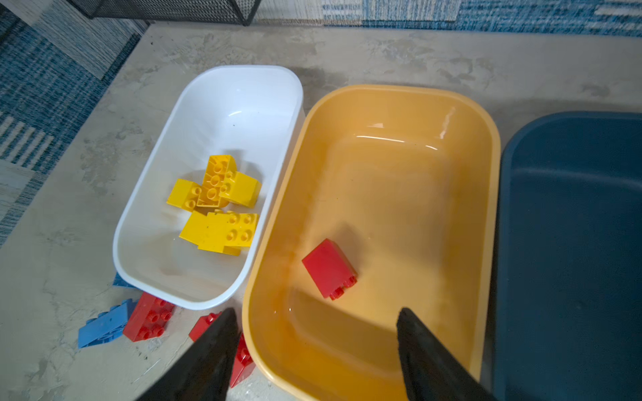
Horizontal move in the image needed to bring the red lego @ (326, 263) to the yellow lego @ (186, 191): left.
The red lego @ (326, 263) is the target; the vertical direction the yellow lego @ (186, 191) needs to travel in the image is down.
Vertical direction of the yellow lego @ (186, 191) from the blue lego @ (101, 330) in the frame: up
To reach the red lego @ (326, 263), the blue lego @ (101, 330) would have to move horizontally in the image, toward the right.
